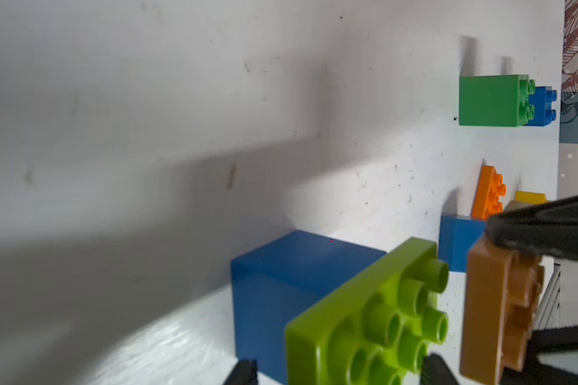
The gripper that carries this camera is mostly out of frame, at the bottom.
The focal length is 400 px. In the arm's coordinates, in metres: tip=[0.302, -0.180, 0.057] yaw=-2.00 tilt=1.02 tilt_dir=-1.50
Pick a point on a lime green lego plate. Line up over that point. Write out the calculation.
Lime green lego plate: at (360, 355)
Spot straight below the gripper: (336, 373)
Gap right in the picture ≈ -0.001 m
Gap up in the picture ≈ 0.006 m
Picture right, in the arm's axes = (cos(yaw), sin(yaw)) = (cos(-2.00), sin(-2.00)) = (-0.416, -0.909)
Picture up, in the arm's axes = (-sin(yaw), cos(yaw)) = (0.909, -0.416)
Move = gap right × picture right + gap up × picture up = -0.001 × (-0.416, -0.909) + 0.006 × (0.909, -0.416) = (0.006, -0.002) m
Target = tip + move = (0.302, -0.180) + (0.006, -0.002) = (0.308, -0.182) m
Length of the move = √(0.006² + (-0.002)²) = 0.006 m
Already lined up (within 0.02 m)? 0.006 < 0.02, so yes
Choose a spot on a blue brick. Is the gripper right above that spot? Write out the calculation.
Blue brick: at (286, 287)
Spot straight below the gripper: (336, 373)
Gap right in the picture ≈ 0.008 m (measured in the arm's xy plane; from this camera angle, the point appears left of the landing spot)
Gap up in the picture ≈ 0.012 m
Picture right, in the arm's axes = (cos(yaw), sin(yaw)) = (cos(-2.00), sin(-2.00)) = (-0.416, -0.909)
Picture up, in the arm's axes = (-sin(yaw), cos(yaw)) = (0.909, -0.416)
Move = gap right × picture right + gap up × picture up = 0.008 × (-0.416, -0.909) + 0.012 × (0.909, -0.416) = (0.008, -0.012) m
Target = tip + move = (0.302, -0.180) + (0.008, -0.012) = (0.310, -0.192) m
Length of the move = √(0.008² + (-0.012)²) = 0.014 m
Lined up (within 0.02 m)? 0.014 < 0.02, so yes
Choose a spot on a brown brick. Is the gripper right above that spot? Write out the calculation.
Brown brick: at (499, 316)
Spot straight below the gripper: (336, 373)
Gap right in the picture ≈ 0.033 m
Gap up in the picture ≈ 0.007 m
Picture right, in the arm's axes = (cos(yaw), sin(yaw)) = (cos(-2.00), sin(-2.00)) = (-0.416, -0.909)
Picture up, in the arm's axes = (-sin(yaw), cos(yaw)) = (0.909, -0.416)
Move = gap right × picture right + gap up × picture up = 0.033 × (-0.416, -0.909) + 0.007 × (0.909, -0.416) = (-0.007, -0.033) m
Target = tip + move = (0.302, -0.180) + (-0.007, -0.033) = (0.295, -0.213) m
Length of the move = √((-0.007)² + (-0.033)²) = 0.034 m
Lined up (within 0.02 m)? 0.034 ≥ 0.02, so no
